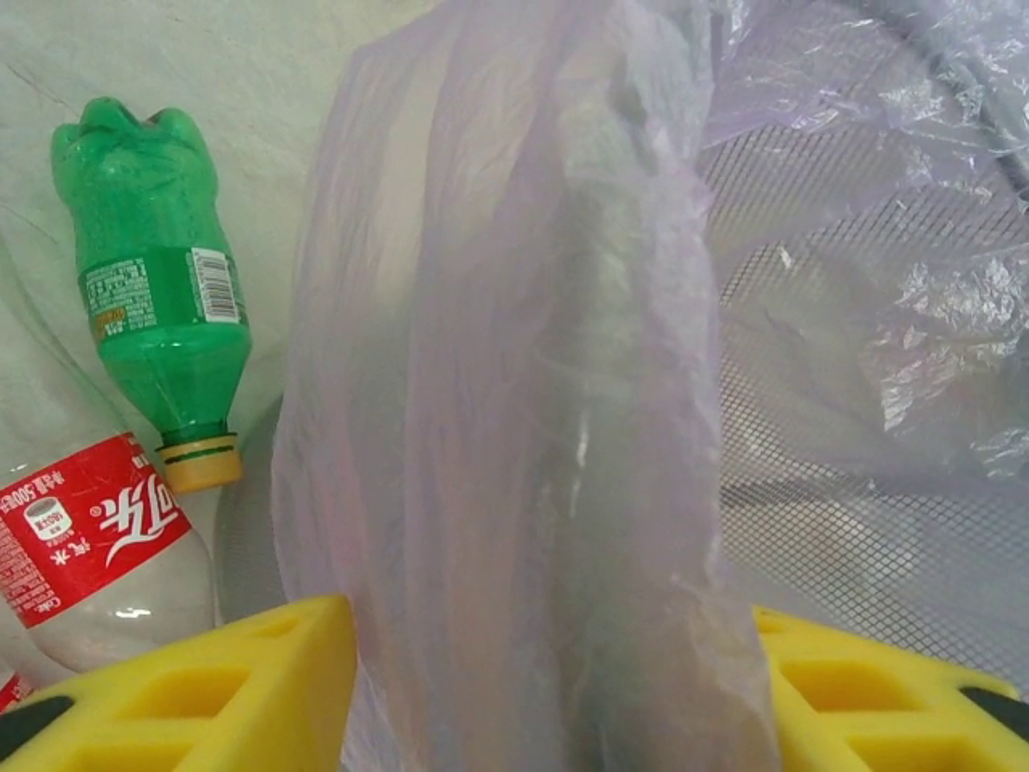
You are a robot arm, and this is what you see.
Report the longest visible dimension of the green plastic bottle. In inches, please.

Roughly 6.8 inches at its longest.

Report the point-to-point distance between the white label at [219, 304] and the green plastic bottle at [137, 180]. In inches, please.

About 2.4 inches.

